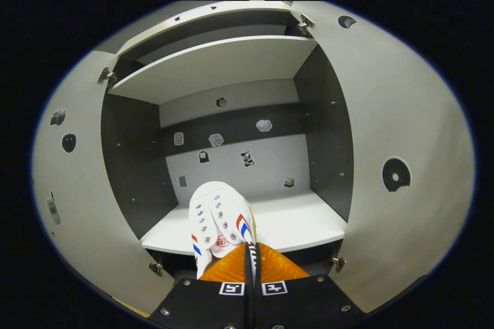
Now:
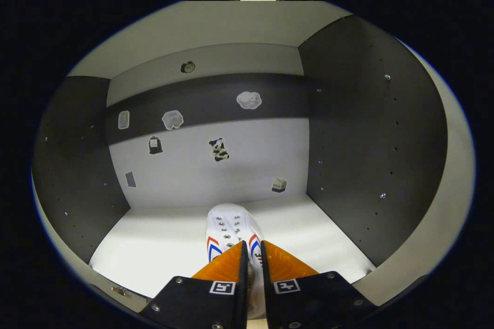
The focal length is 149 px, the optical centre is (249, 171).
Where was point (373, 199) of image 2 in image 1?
[339, 178]
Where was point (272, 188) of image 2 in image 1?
[285, 184]
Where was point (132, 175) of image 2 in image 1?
[184, 178]
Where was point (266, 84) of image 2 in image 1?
[274, 113]
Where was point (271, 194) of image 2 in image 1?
[284, 188]
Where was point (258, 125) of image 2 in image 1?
[271, 141]
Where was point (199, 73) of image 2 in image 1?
[230, 107]
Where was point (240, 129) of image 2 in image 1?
[260, 144]
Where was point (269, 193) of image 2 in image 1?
[282, 187]
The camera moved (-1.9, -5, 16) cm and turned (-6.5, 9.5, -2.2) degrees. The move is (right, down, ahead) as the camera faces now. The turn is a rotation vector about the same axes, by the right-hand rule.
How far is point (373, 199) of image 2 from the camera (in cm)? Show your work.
In image 1: (339, 178)
Lens distortion: too large to triangulate
Depth by eye ≈ 13.9 cm
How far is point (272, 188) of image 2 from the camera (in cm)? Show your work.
In image 1: (285, 184)
Lens distortion: small
Without the rotation = (285, 184) rotated by (6.5, -9.5, 2.2) degrees = (259, 168)
Shift in y = 168 - 188 = -20 px
Pixels from centre = 168 - 171 = -3 px
Depth = (focal length · move down - pixels from centre · move ahead) / shift = (149 · (-5) - (-3) · 16) / (-20) = (-745 - (-48)) / (-20) = -697 / (-20) = 34.9 cm
